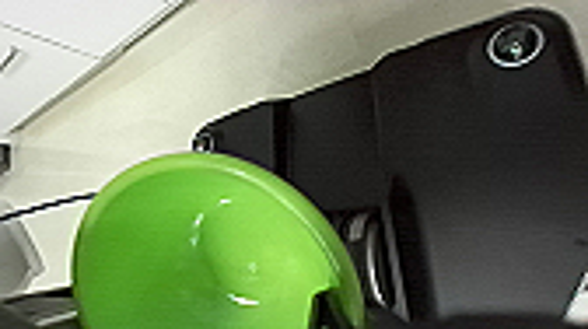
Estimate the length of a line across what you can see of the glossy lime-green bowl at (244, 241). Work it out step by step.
Physical size ~ 12.0 cm
Endpoints: (78, 241), (337, 241)
Apparent size = 337 - 78 = 259 px
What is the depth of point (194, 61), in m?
1.029
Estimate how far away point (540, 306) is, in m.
0.330
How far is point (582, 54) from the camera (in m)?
0.367
